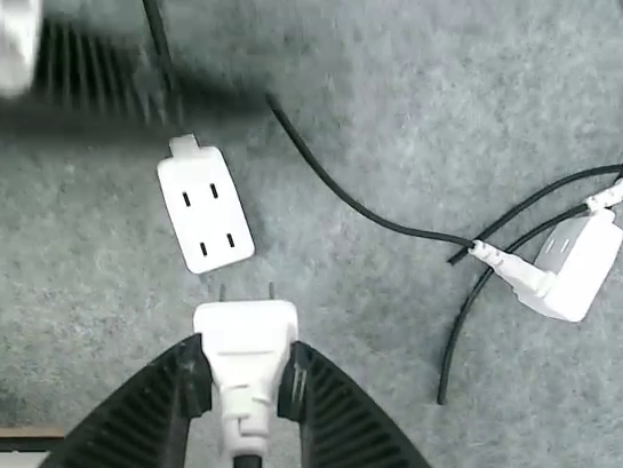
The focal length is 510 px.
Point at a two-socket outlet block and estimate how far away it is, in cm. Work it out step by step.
Pixel: (205, 213)
Edge pixels: (168, 213), (236, 189)
Size in the image = sqrt((236 - 168)^2 + (213 - 189)^2) = 72 px
True size: about 3.0 cm
Depth = focal length * true size / size in the image = 510 * 3.0 / 72 = 21.2 cm
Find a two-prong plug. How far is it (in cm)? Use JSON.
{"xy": [245, 332], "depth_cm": 12.0}
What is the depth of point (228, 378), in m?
0.12
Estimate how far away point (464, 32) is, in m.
0.24
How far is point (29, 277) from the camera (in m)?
0.23
